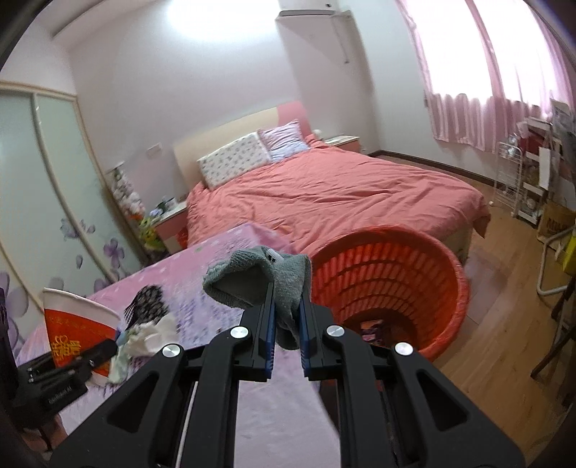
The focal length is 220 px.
Next, the distance between the point at column 317, row 58 and the point at column 179, row 89. In metres, please. My estimate is 1.62 m.
How far away from the viewer does the point at column 301, row 203 sit? In metres, please. 1.16 m, roughly.
Tell me how far into the scene the point at column 179, row 89 sits, measured from the camera. In metres, please. The point at column 179, row 89 sits about 1.71 m away.
How far back from the lens is the point at column 317, row 58? In metres, please. About 2.02 m.
